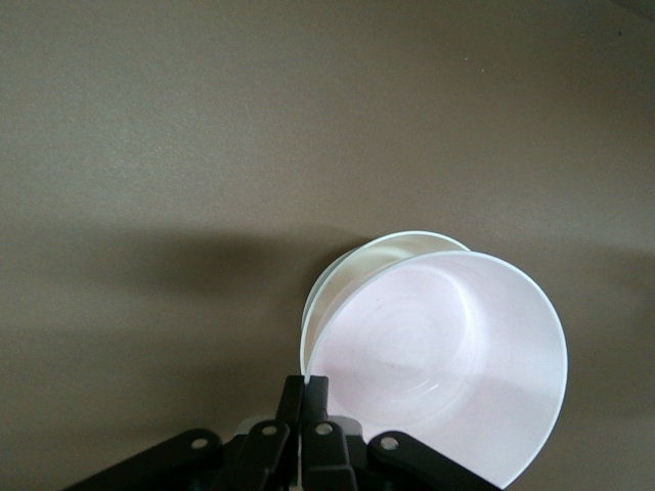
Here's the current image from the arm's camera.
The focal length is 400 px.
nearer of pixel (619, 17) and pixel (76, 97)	Pixel (76, 97).
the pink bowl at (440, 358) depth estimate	0.206 meters.
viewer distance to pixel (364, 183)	0.242 meters.
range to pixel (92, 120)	0.195 meters.
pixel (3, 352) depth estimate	0.193 meters.
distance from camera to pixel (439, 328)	0.204 meters.
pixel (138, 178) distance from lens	0.204 meters.
